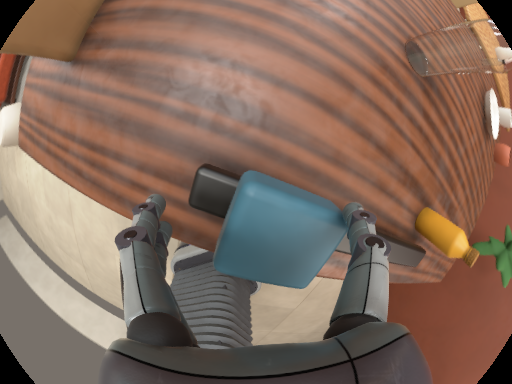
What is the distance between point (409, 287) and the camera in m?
1.19

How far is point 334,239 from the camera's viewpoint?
13.2 cm

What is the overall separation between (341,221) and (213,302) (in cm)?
66.5

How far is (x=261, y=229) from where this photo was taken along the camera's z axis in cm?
12.4

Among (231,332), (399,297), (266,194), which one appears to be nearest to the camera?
(266,194)

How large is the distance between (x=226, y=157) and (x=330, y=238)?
5.84 inches

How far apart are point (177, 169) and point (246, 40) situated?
0.19 m

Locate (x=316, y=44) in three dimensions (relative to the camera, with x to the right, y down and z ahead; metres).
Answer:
(0.078, -0.190, 0.162)

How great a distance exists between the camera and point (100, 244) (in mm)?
1119

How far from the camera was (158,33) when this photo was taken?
142 millimetres

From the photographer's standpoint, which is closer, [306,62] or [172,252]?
[306,62]

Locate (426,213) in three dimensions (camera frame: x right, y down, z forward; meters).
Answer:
(0.358, 0.045, 0.244)

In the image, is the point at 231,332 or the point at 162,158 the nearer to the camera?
the point at 162,158

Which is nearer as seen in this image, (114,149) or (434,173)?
(114,149)

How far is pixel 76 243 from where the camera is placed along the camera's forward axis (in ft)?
3.67

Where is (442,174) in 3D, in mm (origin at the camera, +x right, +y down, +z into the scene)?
(423, -40, 236)

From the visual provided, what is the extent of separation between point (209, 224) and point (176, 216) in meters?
0.05

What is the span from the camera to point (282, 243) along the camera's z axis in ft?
0.42

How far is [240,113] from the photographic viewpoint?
19.3 cm

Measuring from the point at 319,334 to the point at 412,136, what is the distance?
2.75 metres

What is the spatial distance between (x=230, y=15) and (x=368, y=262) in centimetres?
28.1

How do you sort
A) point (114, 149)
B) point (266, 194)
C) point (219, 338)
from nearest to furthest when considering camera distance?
point (266, 194), point (114, 149), point (219, 338)

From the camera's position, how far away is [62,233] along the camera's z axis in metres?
1.07
